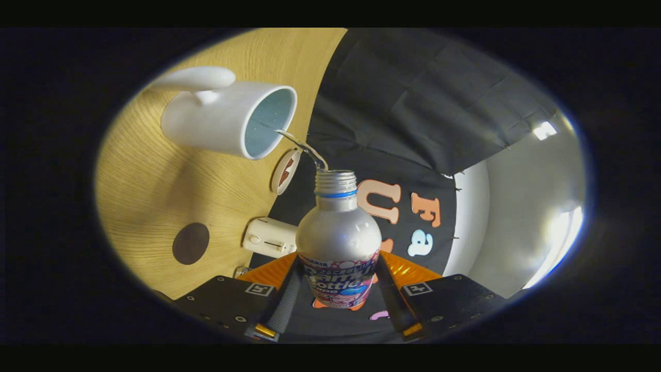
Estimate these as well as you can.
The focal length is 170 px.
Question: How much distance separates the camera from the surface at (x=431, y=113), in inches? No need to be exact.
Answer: I'd say 24 inches.

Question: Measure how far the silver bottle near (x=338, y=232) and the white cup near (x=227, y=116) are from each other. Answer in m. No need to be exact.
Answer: About 0.10 metres apart.

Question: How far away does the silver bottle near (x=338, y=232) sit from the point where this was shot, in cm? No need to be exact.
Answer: Roughly 10 centimetres.

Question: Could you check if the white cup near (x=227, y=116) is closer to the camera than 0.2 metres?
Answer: Yes.

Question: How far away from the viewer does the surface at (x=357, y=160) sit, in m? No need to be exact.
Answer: That's 0.96 metres.

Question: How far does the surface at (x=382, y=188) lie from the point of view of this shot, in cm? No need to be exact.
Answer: It's about 96 centimetres away.

